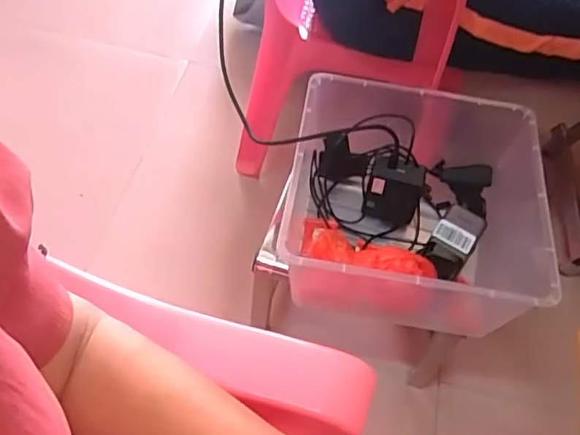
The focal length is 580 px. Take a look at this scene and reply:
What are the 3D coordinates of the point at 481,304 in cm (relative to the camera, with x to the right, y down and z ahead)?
(20.7, 9.4, 62.4)

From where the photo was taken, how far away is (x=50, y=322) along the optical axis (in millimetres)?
300

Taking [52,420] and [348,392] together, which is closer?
[52,420]

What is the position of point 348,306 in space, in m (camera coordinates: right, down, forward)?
(0.071, 0.110, 0.708)

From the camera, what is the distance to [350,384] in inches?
14.62

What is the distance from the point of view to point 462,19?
2.543ft

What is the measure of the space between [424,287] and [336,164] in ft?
0.968

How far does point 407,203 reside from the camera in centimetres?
78.5

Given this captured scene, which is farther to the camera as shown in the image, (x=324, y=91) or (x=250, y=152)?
(x=250, y=152)

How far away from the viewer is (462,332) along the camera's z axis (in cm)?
71.6

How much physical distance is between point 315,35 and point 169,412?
695 millimetres

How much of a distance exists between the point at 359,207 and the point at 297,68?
26.5 cm

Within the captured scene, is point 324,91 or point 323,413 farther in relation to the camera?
point 324,91

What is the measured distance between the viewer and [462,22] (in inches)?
30.63

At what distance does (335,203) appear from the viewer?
83.1 cm

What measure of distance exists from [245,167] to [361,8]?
0.411 meters

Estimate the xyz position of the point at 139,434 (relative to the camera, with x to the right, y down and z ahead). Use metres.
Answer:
(-0.079, 0.115, 0.305)

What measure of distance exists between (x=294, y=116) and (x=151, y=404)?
0.761 meters

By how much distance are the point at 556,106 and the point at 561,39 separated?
0.431 meters

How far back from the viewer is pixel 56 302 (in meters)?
0.306

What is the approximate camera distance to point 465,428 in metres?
0.899

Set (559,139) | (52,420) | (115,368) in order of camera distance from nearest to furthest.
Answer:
(52,420), (115,368), (559,139)

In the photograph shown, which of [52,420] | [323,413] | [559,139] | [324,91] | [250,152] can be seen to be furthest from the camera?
[559,139]
